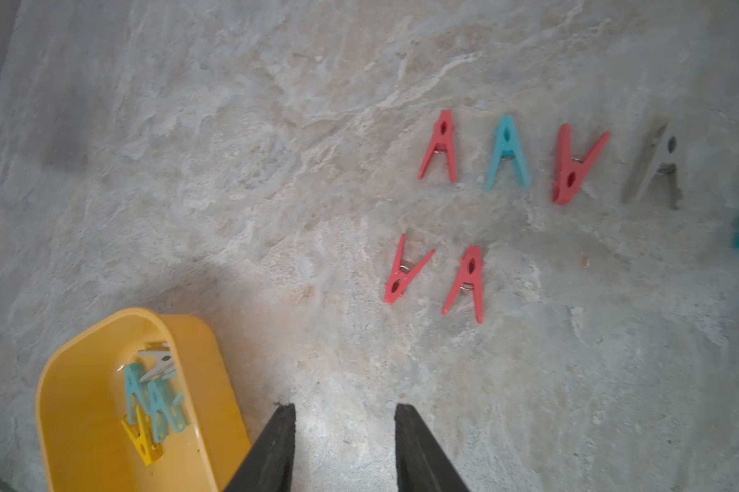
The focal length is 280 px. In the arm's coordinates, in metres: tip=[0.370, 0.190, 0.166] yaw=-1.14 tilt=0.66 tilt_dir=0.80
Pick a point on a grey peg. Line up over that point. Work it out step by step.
Grey peg: at (659, 165)
Where the gripper would land: (393, 346)
Offset right in the image ≈ 0.184 m
Offset up in the image ≈ 0.123 m
Image right, in the arm's axes = (cos(yaw), sin(yaw)) = (cos(-1.14), sin(-1.14)) = (0.418, -0.909)
Image up, in the arm's axes = (-sin(yaw), cos(yaw)) = (0.909, 0.418)
Move = offset right * image right + offset up * image up = 0.184 * (0.418, -0.909) + 0.123 * (0.909, 0.418) = (0.189, -0.116) m
Target = tip + move = (0.370, 0.190) + (0.189, -0.116) = (0.559, 0.074) m
Distance to move = sqrt(0.189^2 + (-0.116)^2) = 0.222 m
Lined up to begin with (within 0.02 m)? 0.222 >= 0.02, so no
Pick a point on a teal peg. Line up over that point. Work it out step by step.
Teal peg: at (506, 152)
Where the gripper would land: (393, 346)
Offset right in the image ≈ 0.091 m
Offset up in the image ≈ 0.144 m
Image right, in the arm's axes = (cos(yaw), sin(yaw)) = (cos(-1.14), sin(-1.14)) = (0.418, -0.909)
Image up, in the arm's axes = (-sin(yaw), cos(yaw)) = (0.909, 0.418)
Move = offset right * image right + offset up * image up = 0.091 * (0.418, -0.909) + 0.144 * (0.909, 0.418) = (0.169, -0.023) m
Target = tip + move = (0.370, 0.190) + (0.169, -0.023) = (0.539, 0.167) m
Distance to move = sqrt(0.169^2 + (-0.023)^2) = 0.171 m
Lined up to begin with (within 0.02 m)? 0.171 >= 0.02, so no
